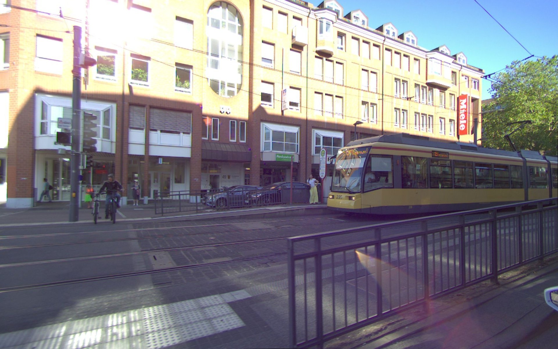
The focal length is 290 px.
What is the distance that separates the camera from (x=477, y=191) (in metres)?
14.2

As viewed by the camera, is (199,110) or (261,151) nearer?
(199,110)

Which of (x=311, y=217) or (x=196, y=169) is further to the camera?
(x=196, y=169)

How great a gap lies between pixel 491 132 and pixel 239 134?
4721 centimetres

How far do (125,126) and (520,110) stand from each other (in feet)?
160

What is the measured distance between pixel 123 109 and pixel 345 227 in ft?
55.4

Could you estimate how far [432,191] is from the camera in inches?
488

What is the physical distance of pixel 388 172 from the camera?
11.4 m

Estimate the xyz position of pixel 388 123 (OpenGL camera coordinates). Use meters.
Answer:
(11.81, 5.60, -31.62)

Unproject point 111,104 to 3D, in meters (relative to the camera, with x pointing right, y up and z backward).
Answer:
(-11.19, 4.58, -18.89)

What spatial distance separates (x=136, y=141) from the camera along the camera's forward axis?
19.6 m

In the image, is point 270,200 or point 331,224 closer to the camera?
point 331,224

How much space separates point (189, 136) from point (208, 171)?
759cm

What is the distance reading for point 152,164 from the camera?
25566mm

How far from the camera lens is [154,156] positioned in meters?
22.9

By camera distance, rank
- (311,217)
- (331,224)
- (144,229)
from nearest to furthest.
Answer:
(144,229), (331,224), (311,217)

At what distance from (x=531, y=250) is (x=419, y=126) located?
33.5 m

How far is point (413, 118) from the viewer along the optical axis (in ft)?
113

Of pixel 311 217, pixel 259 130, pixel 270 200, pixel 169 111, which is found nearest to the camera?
pixel 311 217

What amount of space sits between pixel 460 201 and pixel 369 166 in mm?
5300

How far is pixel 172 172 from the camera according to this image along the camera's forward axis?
2355 centimetres

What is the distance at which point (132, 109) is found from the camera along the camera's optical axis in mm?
19498

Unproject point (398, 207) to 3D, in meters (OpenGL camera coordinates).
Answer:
(4.65, -1.19, -11.33)
